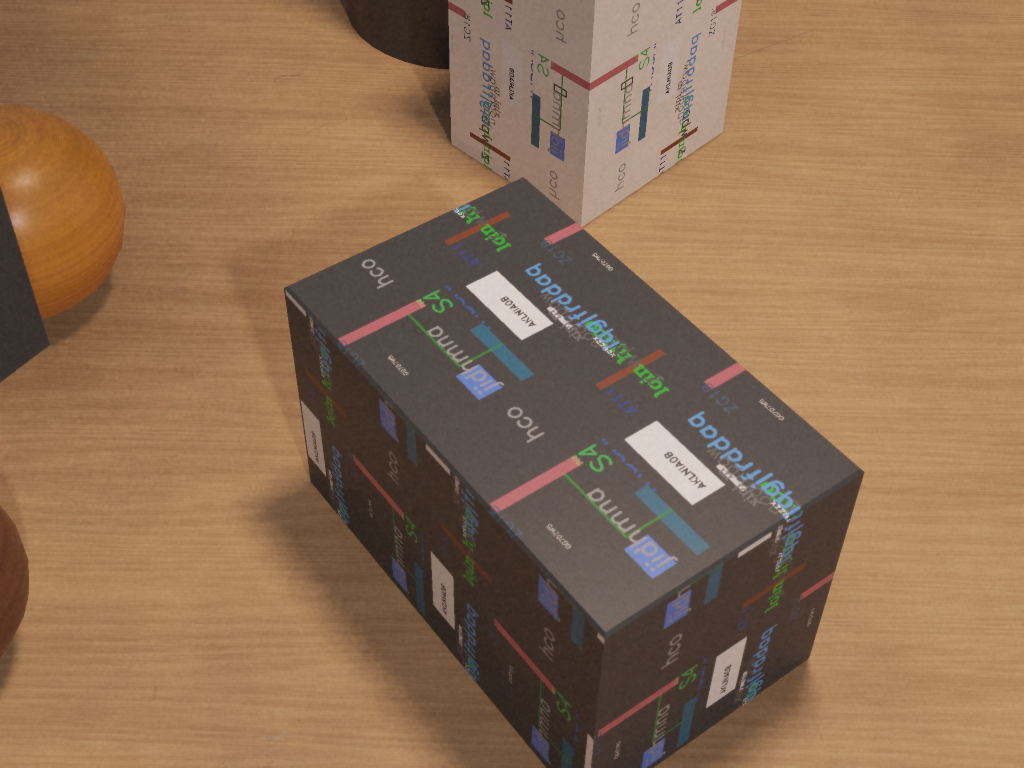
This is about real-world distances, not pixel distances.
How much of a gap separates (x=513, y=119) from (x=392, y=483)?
0.165 m

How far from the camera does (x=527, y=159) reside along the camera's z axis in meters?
0.468

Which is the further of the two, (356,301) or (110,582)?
(110,582)

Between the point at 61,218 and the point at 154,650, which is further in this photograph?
the point at 61,218

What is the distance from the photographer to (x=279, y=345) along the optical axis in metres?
0.430

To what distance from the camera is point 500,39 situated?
17.52 inches

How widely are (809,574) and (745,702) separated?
44 mm

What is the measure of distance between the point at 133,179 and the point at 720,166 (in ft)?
0.637

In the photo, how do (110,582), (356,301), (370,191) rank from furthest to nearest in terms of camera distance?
(370,191) → (110,582) → (356,301)

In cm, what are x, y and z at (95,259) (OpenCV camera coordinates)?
(-11.8, -3.5, 41.4)

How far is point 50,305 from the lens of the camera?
414 mm

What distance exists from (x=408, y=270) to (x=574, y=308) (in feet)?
0.133

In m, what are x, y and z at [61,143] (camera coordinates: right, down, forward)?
(-0.125, -0.067, 0.408)

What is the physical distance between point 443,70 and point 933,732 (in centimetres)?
29.2

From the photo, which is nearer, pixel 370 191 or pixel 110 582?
pixel 110 582

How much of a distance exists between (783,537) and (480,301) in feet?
0.292

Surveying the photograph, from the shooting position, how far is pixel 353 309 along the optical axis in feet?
1.102

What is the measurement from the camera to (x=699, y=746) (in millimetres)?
343

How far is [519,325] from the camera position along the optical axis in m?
0.333

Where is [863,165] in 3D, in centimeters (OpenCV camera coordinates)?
(11.8, -7.3, 49.1)

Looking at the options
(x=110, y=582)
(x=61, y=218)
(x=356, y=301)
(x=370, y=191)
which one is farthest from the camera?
(x=370, y=191)

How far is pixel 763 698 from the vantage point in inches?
13.84

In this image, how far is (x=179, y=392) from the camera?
417 millimetres
